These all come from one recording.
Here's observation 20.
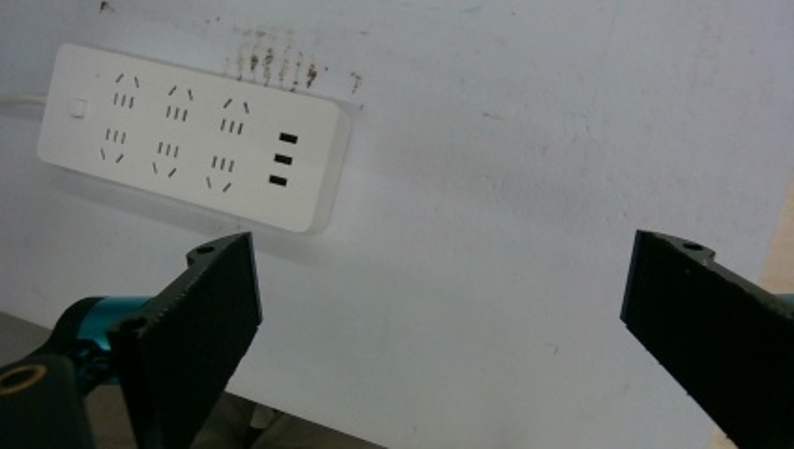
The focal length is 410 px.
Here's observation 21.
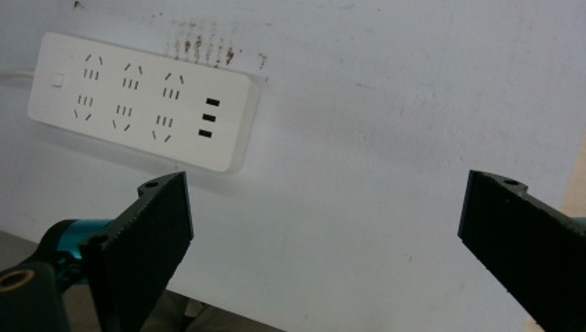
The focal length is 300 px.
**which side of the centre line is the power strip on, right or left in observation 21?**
left

